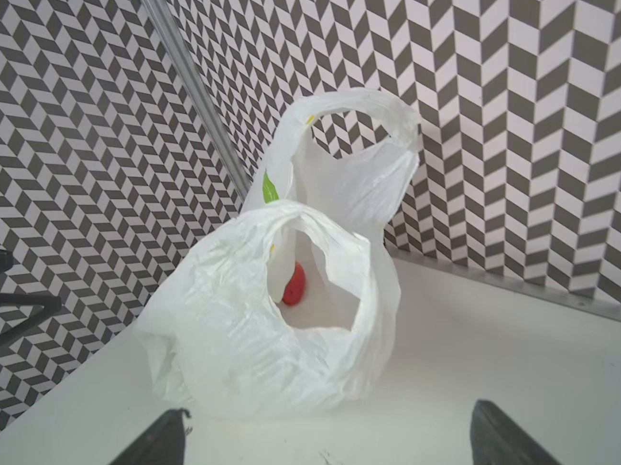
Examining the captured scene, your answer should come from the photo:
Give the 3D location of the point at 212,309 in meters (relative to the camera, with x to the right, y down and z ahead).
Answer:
(-0.089, 0.065, 0.285)

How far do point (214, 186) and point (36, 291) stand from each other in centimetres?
41.7

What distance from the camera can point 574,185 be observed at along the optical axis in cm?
32.9

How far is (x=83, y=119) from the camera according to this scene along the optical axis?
1.907ft

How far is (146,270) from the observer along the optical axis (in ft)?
2.387

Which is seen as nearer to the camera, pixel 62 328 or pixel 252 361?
pixel 252 361

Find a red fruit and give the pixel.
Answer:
(293, 284)

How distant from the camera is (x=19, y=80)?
50.7 centimetres

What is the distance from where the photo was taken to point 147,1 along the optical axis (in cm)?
60.4

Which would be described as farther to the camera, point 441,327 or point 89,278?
point 89,278

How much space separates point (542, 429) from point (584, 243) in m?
0.182

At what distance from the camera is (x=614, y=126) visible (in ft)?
0.932

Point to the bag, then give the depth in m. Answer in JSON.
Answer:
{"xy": [246, 339], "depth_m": 0.276}

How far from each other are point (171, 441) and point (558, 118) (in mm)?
373

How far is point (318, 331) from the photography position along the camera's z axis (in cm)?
25.8

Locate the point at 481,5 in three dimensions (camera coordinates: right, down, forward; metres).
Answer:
(0.148, -0.187, 0.289)

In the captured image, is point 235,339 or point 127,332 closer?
point 235,339

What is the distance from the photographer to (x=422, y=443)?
320 millimetres

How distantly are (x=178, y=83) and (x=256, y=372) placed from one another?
25.20 inches
